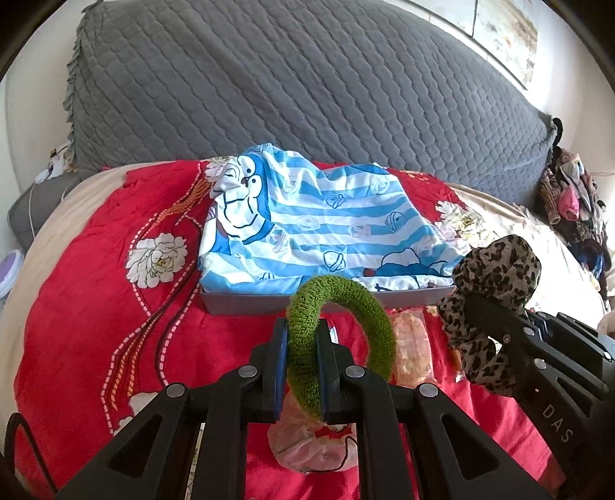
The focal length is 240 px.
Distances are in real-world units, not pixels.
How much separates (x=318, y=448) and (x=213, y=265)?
0.601 feet

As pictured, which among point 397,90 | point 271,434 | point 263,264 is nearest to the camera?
point 271,434

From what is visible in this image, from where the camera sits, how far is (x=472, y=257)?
117 mm

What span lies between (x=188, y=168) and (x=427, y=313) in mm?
501

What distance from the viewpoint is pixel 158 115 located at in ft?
1.401

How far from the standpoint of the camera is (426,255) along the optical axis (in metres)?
0.287

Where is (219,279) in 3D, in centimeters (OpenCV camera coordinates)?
(-7.7, 1.4, 20.8)

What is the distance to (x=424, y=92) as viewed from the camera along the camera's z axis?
50.6cm

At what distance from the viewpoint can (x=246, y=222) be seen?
314 mm

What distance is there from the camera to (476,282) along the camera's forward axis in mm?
113

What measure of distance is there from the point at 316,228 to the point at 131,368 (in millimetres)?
304

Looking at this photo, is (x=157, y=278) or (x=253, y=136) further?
(x=253, y=136)

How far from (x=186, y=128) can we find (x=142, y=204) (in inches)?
11.18

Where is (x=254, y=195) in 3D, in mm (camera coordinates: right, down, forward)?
(-75, -103, 345)

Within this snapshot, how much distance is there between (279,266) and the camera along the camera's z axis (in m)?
0.290

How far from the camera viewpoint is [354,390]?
0.072 meters

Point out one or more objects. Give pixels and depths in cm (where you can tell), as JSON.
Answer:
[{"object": "blue striped cartoon cloth", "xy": [326, 223], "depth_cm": 36.5}, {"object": "fuzzy green hair ring", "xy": [369, 304]}, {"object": "floral red bedspread", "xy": [96, 307]}, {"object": "grey tray", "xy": [246, 302], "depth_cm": 22.8}, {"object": "pink scrunchie", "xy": [307, 450], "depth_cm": 13.9}]

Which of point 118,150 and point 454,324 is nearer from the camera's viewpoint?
point 454,324
